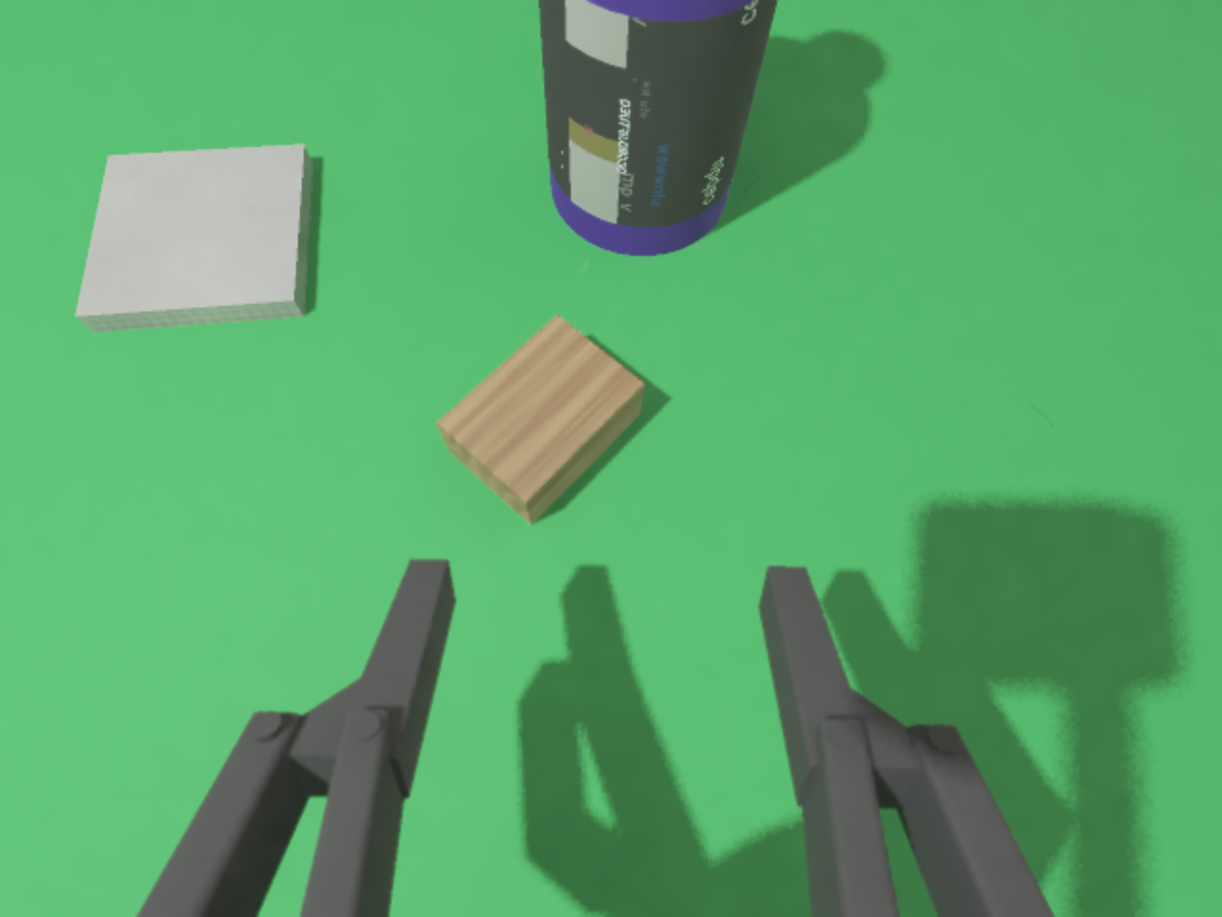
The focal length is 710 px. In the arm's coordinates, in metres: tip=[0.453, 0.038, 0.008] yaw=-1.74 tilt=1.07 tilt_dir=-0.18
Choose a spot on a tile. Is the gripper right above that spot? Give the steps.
Tile: pixel (199, 239)
Going straight down, the gripper lands at: (601, 634)
Error right in the image ≈ -0.138 m
Error up in the image ≈ 0.125 m
Image right, in the arm's axes = (cos(yaw), sin(yaw)) = (cos(-1.74), sin(-1.74)) = (-0.168, -0.986)
Image up, in the arm's axes = (-sin(yaw), cos(yaw)) = (0.986, -0.168)
Move = error right × image right + error up × image up = -0.138 × (-0.168, -0.986) + 0.125 × (0.986, -0.168) = (0.146, 0.115) m
Target = tip + move = (0.453, 0.038) + (0.146, 0.115) = (0.599, 0.153) m
Distance to move = √(0.146² + 0.115²) = 0.186 m
Lined up (within 0.02 m)? 0.186 ≥ 0.02, so no
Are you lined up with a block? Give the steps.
Block: pixel (543, 417)
Going straight down, the gripper lands at: (601, 634)
Error right in the image ≈ -0.019 m
Error up in the image ≈ 0.057 m
Image right, in the arm's axes = (cos(yaw), sin(yaw)) = (cos(-1.74), sin(-1.74)) = (-0.168, -0.986)
Image up, in the arm's axes = (-sin(yaw), cos(yaw)) = (0.986, -0.168)
Move = error right × image right + error up × image up = -0.019 × (-0.168, -0.986) + 0.057 × (0.986, -0.168) = (0.059, 0.009) m
Target = tip + move = (0.453, 0.038) + (0.059, 0.009) = (0.512, 0.047) m
Distance to move = √(0.059² + 0.009²) = 0.060 m
Lined up (within 0.02 m)? 0.060 ≥ 0.02, so no
